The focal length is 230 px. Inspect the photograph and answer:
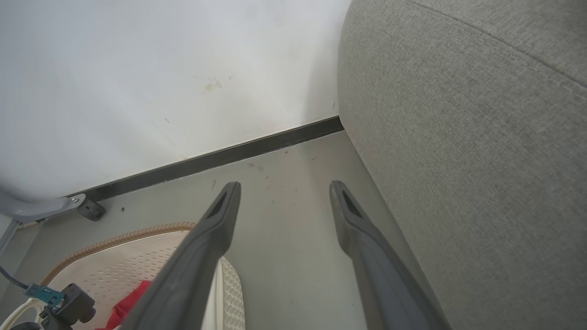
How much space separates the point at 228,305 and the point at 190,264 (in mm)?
235

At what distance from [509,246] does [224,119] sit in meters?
0.503

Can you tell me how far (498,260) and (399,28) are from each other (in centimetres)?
21.0

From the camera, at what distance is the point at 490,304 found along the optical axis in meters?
0.151

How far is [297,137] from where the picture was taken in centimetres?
56.1

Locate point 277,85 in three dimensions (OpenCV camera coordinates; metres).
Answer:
(-0.035, -0.199, 0.459)

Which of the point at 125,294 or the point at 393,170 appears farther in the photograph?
the point at 125,294

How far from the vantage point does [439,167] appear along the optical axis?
0.180 meters

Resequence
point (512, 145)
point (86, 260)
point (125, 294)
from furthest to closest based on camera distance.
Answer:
point (125, 294) → point (86, 260) → point (512, 145)

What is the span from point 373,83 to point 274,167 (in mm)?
338

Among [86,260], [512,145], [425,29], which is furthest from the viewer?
[86,260]

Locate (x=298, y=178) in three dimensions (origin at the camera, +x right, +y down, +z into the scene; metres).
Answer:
(0.009, -0.007, 0.518)

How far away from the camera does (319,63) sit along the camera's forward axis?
0.438 metres

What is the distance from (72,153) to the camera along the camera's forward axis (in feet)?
1.644

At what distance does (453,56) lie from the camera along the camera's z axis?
6.18 inches

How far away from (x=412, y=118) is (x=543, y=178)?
0.109 metres

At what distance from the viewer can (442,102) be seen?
0.545 feet

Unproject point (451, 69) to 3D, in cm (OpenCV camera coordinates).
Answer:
(11.3, -8.1, 15.8)

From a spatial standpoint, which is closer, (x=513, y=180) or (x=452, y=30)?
(x=513, y=180)

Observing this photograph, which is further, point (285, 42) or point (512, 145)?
point (285, 42)

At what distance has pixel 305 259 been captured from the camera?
1.345 ft

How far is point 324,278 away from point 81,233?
2.097ft

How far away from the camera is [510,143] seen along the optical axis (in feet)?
0.408
